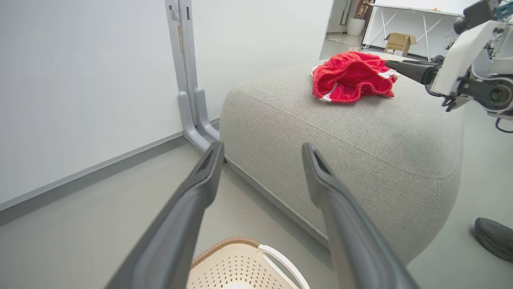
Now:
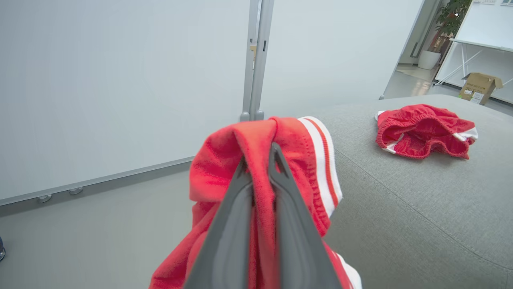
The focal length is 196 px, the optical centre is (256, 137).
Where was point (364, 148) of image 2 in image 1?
[303, 102]
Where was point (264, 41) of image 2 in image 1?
[186, 7]
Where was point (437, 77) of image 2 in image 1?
[364, 41]
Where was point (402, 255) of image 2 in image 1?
[350, 191]
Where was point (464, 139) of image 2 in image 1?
[387, 77]
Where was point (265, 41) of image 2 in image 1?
[188, 8]
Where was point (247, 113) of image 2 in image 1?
[184, 92]
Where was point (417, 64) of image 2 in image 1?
[346, 32]
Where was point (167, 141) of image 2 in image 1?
[96, 138]
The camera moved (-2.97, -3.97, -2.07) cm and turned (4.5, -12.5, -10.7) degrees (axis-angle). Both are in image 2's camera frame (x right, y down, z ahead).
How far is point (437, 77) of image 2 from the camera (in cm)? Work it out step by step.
In image 1: (364, 41)
Lens distortion: too large to triangulate
Depth by eye ≈ 319.7 cm
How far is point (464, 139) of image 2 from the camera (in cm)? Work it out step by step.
In image 1: (387, 77)
Lens distortion: too large to triangulate
Depth by eye ≈ 34.9 cm
